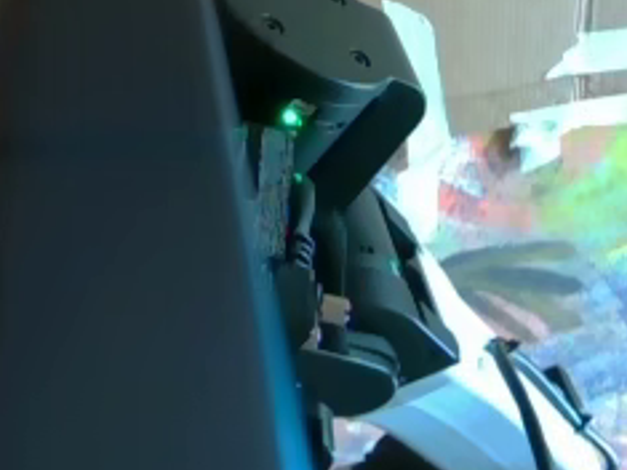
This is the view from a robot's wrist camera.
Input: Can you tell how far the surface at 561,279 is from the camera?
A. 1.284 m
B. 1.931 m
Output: A
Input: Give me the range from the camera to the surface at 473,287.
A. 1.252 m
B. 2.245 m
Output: A
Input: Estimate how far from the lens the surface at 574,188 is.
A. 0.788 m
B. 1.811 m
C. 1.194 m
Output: C
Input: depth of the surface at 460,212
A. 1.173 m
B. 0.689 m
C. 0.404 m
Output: A
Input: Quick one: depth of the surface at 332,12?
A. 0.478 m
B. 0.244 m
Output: B
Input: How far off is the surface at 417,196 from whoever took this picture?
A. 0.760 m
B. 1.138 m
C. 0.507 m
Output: B
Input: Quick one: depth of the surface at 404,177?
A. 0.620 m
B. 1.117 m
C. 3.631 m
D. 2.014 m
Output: B
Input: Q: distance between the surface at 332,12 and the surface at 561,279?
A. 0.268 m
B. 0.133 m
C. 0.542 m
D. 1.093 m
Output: D
